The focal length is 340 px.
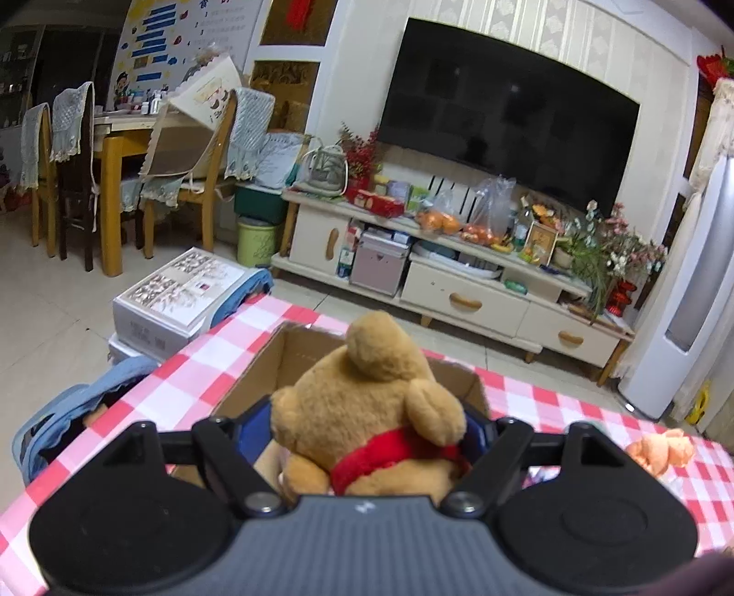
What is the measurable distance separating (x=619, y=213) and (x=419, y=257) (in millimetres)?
1028

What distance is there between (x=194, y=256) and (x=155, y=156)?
3.010 feet

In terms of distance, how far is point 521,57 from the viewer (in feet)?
3.408

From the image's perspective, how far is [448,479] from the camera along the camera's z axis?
0.103 meters

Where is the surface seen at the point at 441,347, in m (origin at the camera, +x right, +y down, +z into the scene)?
(0.308, 0.106, 1.353)

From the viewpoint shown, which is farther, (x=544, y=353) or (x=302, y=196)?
(x=544, y=353)

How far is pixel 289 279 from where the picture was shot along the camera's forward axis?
156.1 centimetres

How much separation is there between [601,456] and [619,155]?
1695 mm

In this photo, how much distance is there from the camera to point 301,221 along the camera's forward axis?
4.588ft

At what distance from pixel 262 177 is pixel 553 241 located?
4.485 feet

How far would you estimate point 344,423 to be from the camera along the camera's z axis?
0.111 meters

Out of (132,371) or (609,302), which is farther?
(609,302)

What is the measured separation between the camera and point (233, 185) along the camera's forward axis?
1.458 metres

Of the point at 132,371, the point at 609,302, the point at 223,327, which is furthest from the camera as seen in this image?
the point at 609,302

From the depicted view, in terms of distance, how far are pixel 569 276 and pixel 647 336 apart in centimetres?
49.1

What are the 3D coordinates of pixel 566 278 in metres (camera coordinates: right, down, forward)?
(0.853, -0.182, 1.259)

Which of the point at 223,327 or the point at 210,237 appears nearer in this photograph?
the point at 223,327

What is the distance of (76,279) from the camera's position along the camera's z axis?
1.147 meters

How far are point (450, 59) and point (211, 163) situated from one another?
1123mm

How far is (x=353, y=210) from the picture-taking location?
51.48 inches

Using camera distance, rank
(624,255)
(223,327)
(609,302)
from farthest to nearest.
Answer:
(609,302) > (624,255) > (223,327)

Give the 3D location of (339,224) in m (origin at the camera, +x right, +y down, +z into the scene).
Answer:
(-0.106, -0.395, 1.365)

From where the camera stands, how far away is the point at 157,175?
1192mm
